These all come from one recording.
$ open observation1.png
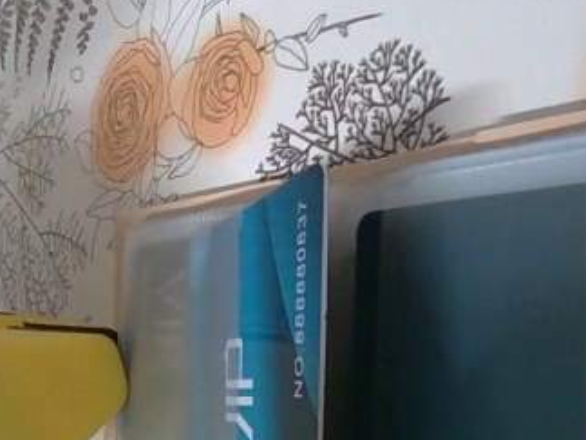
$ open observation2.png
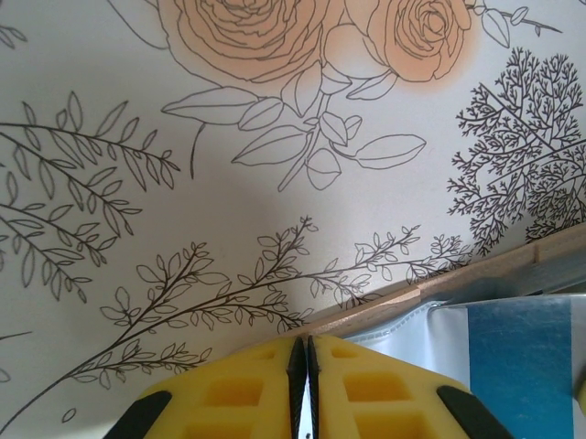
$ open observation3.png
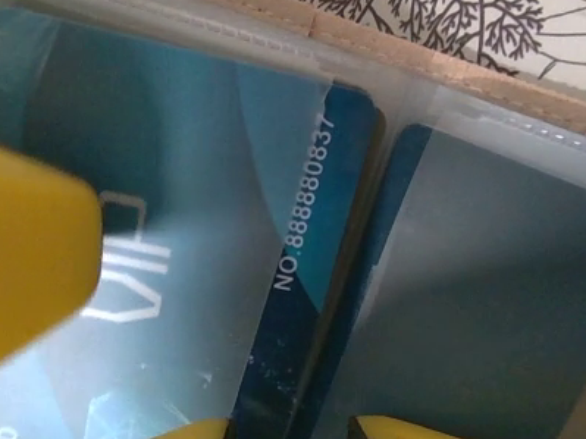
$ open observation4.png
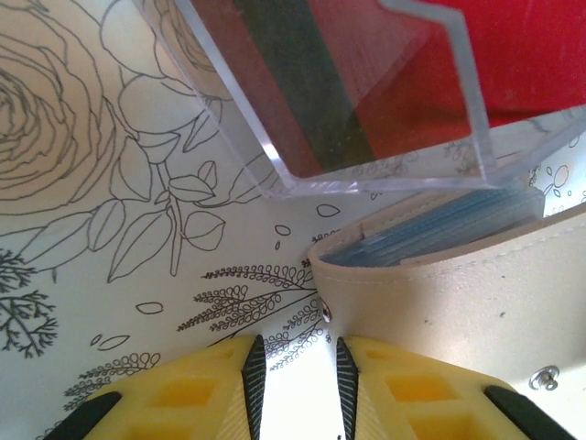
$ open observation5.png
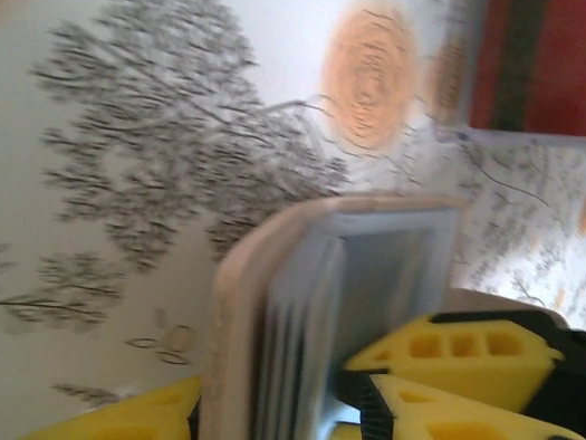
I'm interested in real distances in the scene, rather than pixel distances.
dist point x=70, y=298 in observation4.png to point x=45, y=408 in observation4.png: 2.5 centimetres
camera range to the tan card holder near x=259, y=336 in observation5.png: 9.3 centimetres
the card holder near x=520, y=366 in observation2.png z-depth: 10.1 centimetres
